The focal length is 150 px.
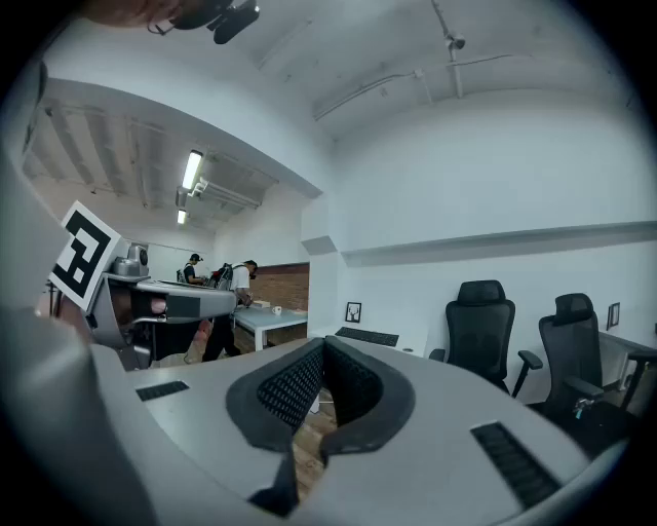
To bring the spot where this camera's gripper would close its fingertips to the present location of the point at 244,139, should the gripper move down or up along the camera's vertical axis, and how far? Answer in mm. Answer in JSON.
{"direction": "up", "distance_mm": 1003}

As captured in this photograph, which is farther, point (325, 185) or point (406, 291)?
point (325, 185)

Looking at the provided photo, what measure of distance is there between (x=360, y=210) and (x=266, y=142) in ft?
3.565

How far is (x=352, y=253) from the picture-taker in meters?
1.603

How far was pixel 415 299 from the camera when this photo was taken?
1.221m

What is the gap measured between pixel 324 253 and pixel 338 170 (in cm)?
108.8

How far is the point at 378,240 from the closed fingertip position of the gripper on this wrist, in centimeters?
135.2

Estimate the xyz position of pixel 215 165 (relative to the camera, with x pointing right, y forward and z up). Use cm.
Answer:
(-202.9, 219.0, 169.7)

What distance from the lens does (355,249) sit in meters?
1.489

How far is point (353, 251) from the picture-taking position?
1.515 meters

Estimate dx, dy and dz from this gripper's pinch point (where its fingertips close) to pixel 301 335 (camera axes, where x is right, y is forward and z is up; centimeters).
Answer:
(-35.0, 187.7, -98.1)

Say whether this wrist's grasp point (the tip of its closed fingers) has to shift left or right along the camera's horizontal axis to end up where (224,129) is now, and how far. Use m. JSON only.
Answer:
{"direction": "left", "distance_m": 0.755}

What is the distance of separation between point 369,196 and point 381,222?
0.328 m

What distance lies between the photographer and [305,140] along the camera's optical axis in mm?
1472

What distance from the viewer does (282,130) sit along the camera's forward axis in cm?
123.3

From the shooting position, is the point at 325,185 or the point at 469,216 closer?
the point at 469,216

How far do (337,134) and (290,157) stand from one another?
106.1cm

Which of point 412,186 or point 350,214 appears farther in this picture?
point 350,214

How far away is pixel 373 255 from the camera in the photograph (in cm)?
154.0

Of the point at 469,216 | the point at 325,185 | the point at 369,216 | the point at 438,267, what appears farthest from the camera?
the point at 325,185

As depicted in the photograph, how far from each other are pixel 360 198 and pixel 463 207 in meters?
0.951

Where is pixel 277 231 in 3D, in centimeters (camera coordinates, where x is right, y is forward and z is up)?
(-82.6, 249.0, 46.7)

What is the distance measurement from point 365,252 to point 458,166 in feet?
3.865

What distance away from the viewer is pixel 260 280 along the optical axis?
2.843 meters

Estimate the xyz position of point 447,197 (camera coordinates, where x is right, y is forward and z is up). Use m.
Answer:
(0.964, 1.021, 0.500)

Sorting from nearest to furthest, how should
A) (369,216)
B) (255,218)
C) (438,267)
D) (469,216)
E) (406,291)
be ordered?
(469,216), (438,267), (406,291), (369,216), (255,218)

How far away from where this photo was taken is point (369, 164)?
1534 mm
